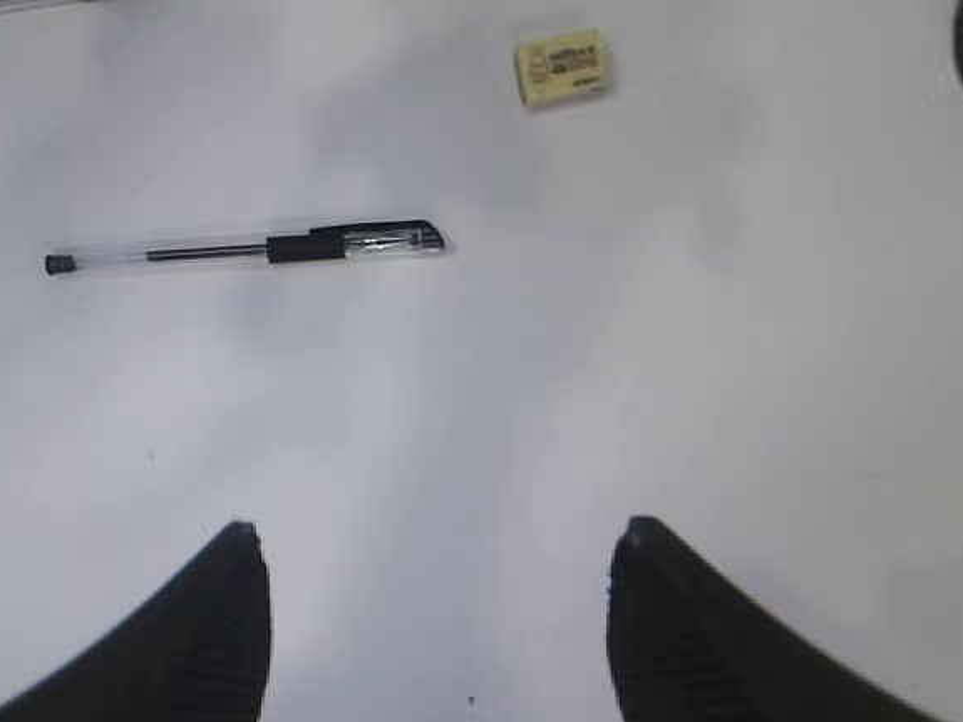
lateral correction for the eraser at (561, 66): right
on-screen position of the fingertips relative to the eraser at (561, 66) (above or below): below
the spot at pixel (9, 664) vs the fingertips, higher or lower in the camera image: lower
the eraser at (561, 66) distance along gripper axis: 23.3 centimetres
